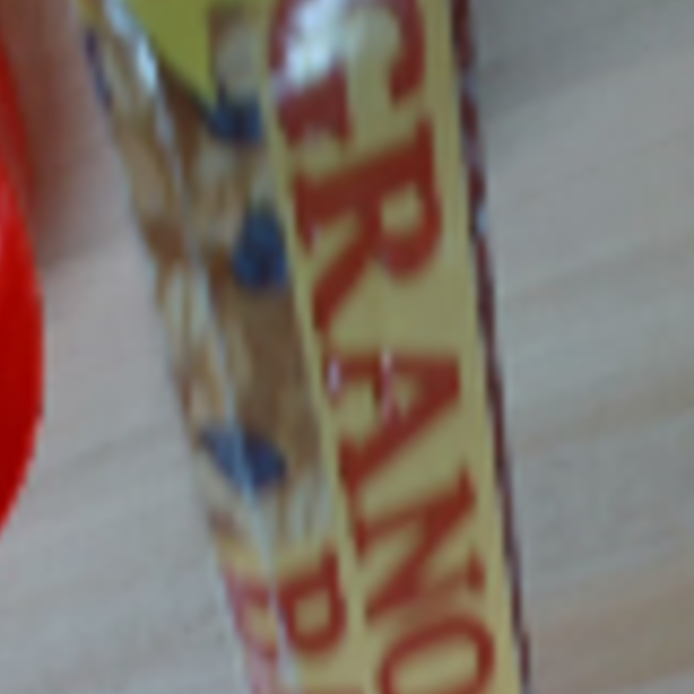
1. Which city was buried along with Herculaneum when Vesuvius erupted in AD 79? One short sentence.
Pompeii was buried in that eruption.
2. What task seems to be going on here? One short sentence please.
The camera is up close to a wrapped snack bar, possibly to pick it up, though no grasp is visible.
3. Please determine how far apart the packet at <342, 386> and the surface at <221, 247> are. Give it in cm.
1.7 centimetres
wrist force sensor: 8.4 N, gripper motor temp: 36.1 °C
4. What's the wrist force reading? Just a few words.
It reads 8.4 N.
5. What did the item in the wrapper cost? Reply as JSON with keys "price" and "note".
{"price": null, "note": "can't tell the price from the photo"}
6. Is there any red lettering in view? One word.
Yes
